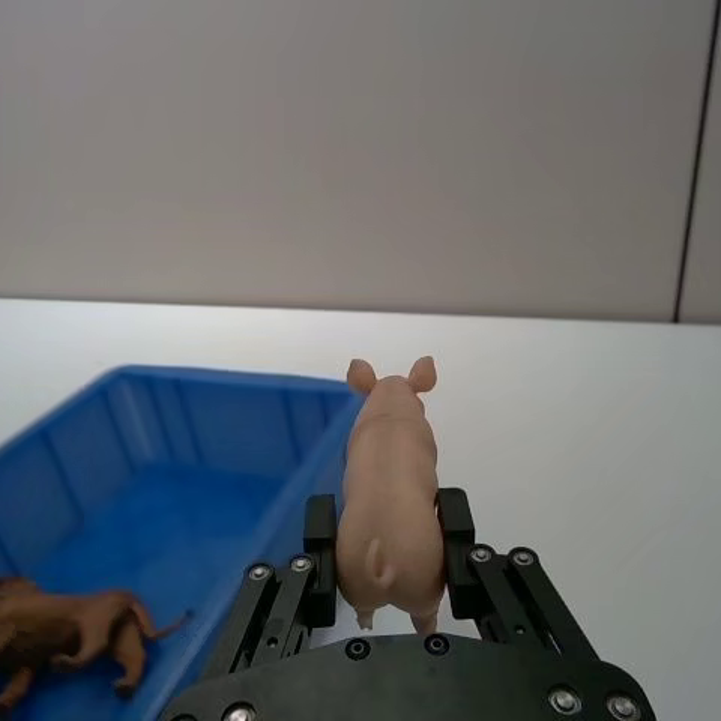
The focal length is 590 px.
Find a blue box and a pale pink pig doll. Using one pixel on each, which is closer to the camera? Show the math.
Blue box: pixel (253, 413), depth: about 35.1 cm
Pale pink pig doll: pixel (389, 488), depth: about 16.2 cm
Depths: 16.2 < 35.1
Closer to the camera: pale pink pig doll
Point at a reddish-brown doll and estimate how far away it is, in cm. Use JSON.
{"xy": [42, 631], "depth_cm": 25.1}
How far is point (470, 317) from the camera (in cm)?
54.9
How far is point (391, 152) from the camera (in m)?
0.515
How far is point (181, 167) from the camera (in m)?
0.584
